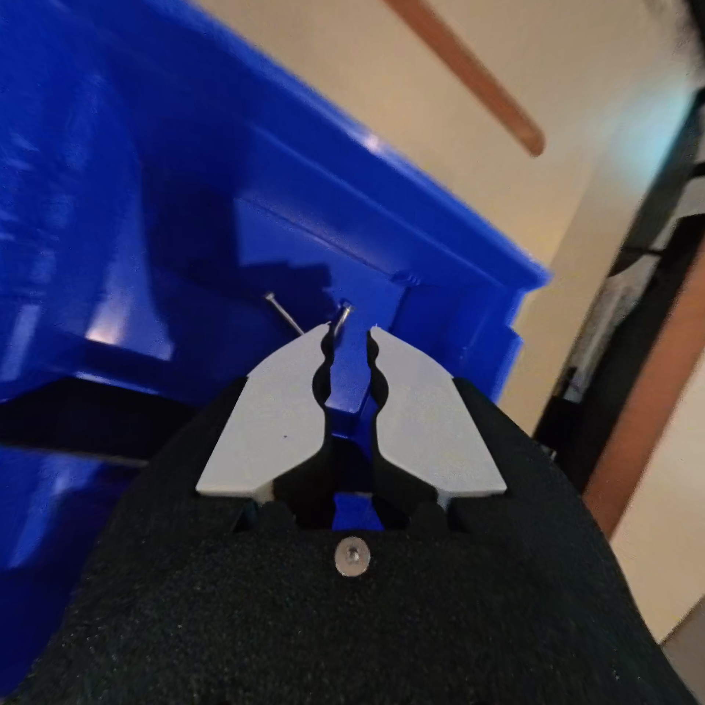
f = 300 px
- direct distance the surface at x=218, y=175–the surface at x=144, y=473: 15.7 centimetres
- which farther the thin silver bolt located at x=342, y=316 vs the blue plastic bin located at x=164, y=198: the thin silver bolt
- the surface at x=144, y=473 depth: 6.5 centimetres
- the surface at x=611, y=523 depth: 25.2 centimetres
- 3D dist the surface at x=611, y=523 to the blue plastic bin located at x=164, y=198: 41.1 centimetres
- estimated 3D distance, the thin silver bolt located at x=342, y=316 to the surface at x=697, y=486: 38.1 centimetres
